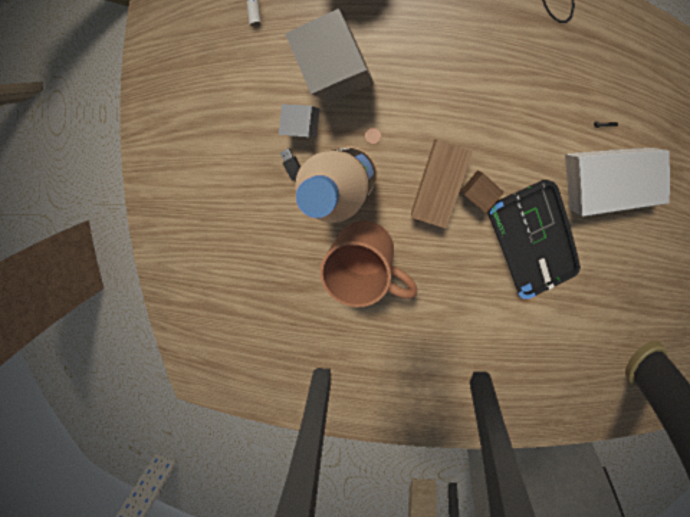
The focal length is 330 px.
Q1. What lateral offset separates the block near <482, 191> from the gripper's fingertips? Use a full sentence.
A1. To line the gripper up with the block near <482, 191>, it needs to move 10.0 cm right.

Q2. State the lateral offset of the block near <329, 58> with respect to the gripper tips. Use a full sentence.
A2. The TCP must translate sideways to align with the block near <329, 58>, by 5.4 cm left.

Q3. Report fingertip-to-cube near <299, 121> range. Use a full sentence.
A3. The gap between the jaw tips and the cube near <299, 121> is about 29.8 cm.

Q4. What's the approach-axis offset to the bottle from the fingertips? Use a full sentence.
A4. In the pointing direction, the distance still to close between the jaws and the bottle is 17.9 cm.

Q5. How far the fingers are from the coin? Use a full sentence.
A5. The straight-line distance between the gripper tips and the coin is 30.4 cm.

Q6. What is the lateral distance, with direction, from the gripper tips to point <383, 174>? Use a full sentence.
A6. The off-center distance of point <383, 174> from the gripper centerline is 0.6 cm left.

Q7. Is the mug near <362, 266> beyond where the jaws end up after a 10 cm advance along their pointing direction? (Y/N)
A7. Y

